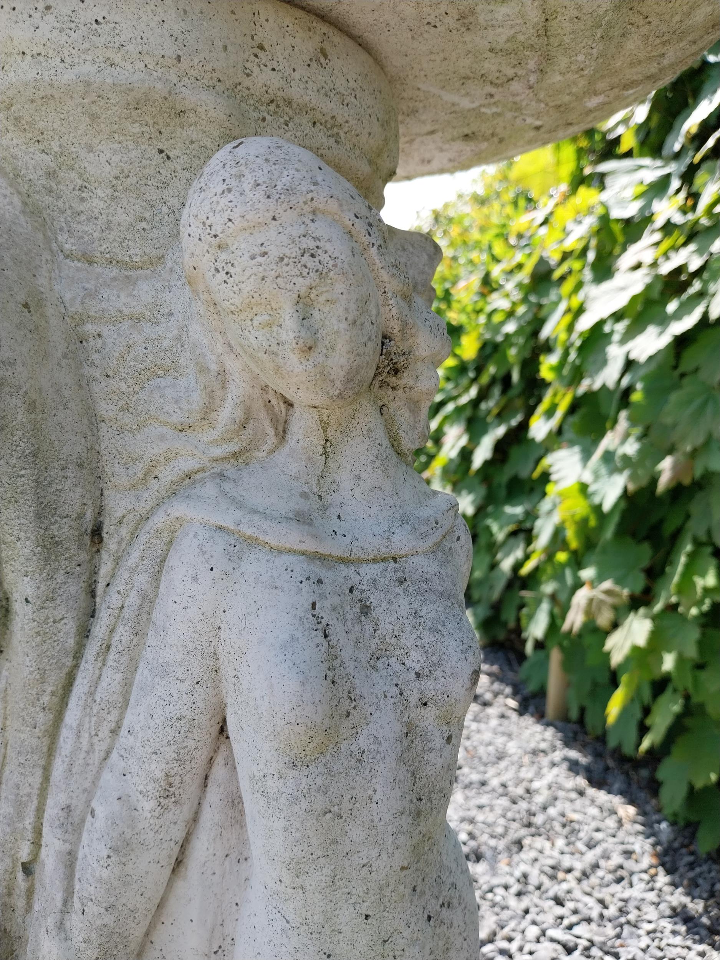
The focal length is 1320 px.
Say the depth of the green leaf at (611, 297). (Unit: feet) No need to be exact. The depth of the green leaf at (611, 297) is 6 ft.
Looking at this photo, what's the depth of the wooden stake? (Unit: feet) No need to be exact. Relative to the camera, the wooden stake sits at a depth of 7 ft.
